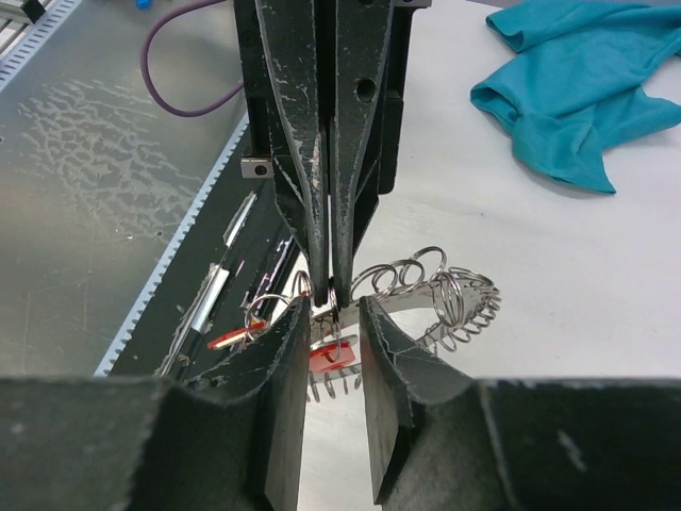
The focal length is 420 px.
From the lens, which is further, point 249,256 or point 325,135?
point 249,256

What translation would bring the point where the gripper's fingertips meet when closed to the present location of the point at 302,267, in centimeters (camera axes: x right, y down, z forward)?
(-3.9, -0.5, 30.1)

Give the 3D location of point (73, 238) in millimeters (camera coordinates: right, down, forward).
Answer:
(-302, -20, 467)

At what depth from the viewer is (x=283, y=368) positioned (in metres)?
0.08

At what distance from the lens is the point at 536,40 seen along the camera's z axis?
53.4 cm

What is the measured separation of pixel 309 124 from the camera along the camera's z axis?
155 mm

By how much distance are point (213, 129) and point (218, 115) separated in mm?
23

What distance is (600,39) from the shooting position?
534 mm

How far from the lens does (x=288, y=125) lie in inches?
6.08

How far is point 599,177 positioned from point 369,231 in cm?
26.9

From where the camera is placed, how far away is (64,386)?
0.113ft

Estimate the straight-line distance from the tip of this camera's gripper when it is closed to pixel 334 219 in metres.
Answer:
0.03

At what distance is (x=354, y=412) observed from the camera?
15.36 inches

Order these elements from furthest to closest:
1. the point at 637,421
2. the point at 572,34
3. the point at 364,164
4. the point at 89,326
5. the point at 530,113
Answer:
the point at 572,34 > the point at 530,113 > the point at 89,326 > the point at 364,164 > the point at 637,421

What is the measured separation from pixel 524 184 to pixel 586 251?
3.98 inches

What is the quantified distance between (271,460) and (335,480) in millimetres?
351

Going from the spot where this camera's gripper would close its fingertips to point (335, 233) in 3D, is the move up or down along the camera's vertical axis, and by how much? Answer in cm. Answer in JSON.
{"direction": "up", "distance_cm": 2.5}

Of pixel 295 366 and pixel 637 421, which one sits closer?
pixel 637 421

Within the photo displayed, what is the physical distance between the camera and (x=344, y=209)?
0.15m

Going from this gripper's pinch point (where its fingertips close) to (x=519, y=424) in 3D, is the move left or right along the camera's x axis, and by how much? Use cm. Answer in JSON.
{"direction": "right", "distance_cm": 1.6}

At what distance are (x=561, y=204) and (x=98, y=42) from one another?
66.2cm

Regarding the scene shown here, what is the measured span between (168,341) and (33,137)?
341 millimetres

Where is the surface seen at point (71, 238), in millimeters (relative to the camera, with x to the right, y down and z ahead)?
(-305, -20, 467)

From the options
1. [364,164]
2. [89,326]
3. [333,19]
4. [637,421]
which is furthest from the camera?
[89,326]

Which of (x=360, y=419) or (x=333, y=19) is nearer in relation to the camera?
(x=333, y=19)

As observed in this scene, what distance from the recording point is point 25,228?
18.66 inches

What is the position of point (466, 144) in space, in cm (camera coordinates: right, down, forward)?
(15.5, -13.8, 50.7)
